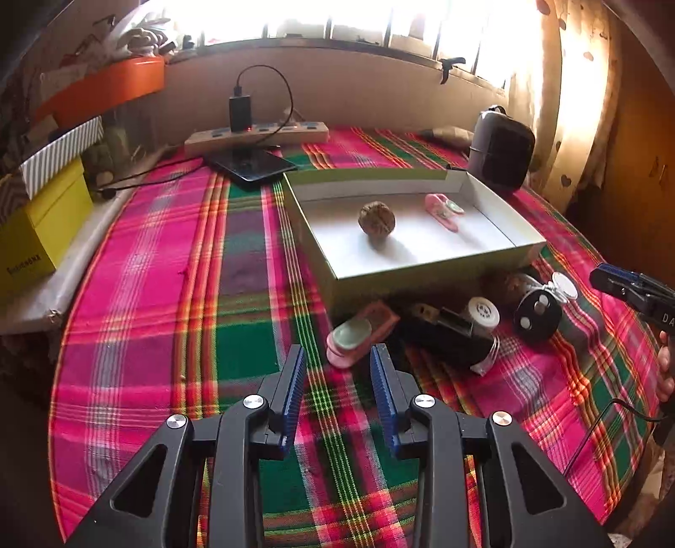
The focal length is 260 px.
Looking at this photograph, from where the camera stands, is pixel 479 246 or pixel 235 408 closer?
pixel 235 408

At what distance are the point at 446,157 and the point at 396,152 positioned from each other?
121mm

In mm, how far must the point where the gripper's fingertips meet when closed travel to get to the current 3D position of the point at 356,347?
11

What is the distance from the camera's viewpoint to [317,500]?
0.306 ft

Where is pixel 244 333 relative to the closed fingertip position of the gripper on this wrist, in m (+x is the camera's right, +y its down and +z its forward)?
(-0.058, -0.005, 0.022)

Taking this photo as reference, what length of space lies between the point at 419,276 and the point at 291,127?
38.3cm

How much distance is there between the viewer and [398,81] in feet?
1.562

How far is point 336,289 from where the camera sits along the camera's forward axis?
0.145 meters

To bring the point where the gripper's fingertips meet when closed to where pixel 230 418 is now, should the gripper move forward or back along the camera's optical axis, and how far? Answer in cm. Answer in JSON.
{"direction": "back", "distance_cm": 6.3}

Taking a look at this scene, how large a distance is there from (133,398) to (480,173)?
493 mm

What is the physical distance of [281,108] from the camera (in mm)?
474

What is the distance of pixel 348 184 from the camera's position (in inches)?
10.32

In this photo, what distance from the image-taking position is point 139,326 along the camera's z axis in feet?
0.470

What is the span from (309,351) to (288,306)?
3.6 centimetres

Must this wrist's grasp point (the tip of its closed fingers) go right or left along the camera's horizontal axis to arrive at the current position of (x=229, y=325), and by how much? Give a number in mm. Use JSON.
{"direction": "left", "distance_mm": 69}

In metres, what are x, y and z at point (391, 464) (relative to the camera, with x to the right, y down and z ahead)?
(0.028, 0.091, 0.108)

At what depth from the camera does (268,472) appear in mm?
100

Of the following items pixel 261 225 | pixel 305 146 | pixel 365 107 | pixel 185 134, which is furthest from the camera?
pixel 365 107

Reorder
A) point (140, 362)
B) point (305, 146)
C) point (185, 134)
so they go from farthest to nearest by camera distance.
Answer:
point (185, 134), point (305, 146), point (140, 362)

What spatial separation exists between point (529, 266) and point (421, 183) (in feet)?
0.526

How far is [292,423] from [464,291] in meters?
0.171

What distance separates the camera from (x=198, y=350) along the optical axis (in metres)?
0.140

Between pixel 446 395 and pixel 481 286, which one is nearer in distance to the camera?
pixel 446 395

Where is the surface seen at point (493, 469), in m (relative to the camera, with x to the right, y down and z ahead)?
(0.042, 0.049, 0.047)

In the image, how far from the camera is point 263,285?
0.180 meters

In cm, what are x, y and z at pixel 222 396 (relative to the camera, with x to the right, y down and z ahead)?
(-6.3, 6.1, 12.4)

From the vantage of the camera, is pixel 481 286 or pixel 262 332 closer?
pixel 262 332
